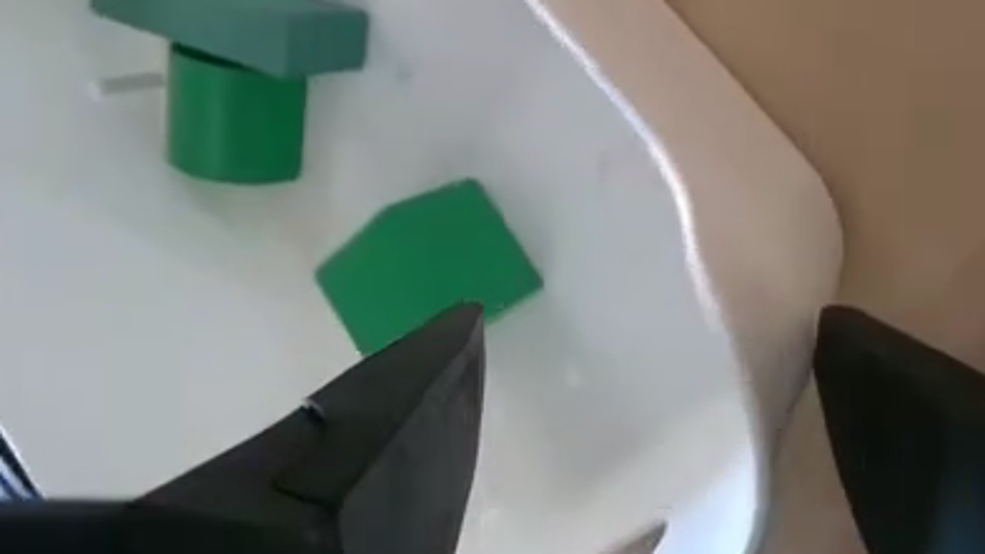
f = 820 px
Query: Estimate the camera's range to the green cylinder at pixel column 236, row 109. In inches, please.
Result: Approximately 7.9 inches
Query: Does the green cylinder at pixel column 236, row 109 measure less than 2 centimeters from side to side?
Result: No
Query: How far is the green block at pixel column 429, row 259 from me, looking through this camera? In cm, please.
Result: Approximately 18.0 centimeters
